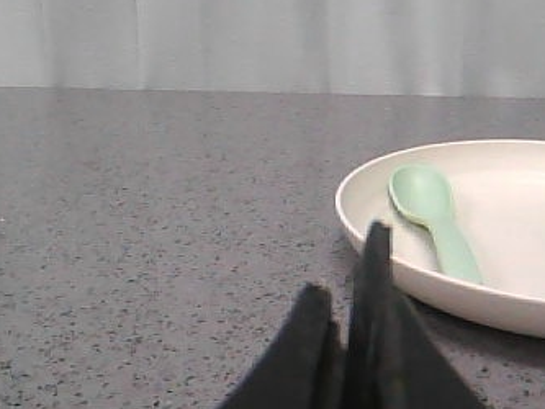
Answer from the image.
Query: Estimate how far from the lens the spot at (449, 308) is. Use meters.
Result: The camera is 0.33 m from the spot at (449, 308).
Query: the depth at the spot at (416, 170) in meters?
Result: 0.46 m, roughly.
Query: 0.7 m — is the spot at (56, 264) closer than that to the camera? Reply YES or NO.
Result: YES.
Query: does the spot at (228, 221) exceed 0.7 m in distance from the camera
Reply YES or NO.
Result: NO.
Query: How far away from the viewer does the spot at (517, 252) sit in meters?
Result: Maybe 0.41 m.
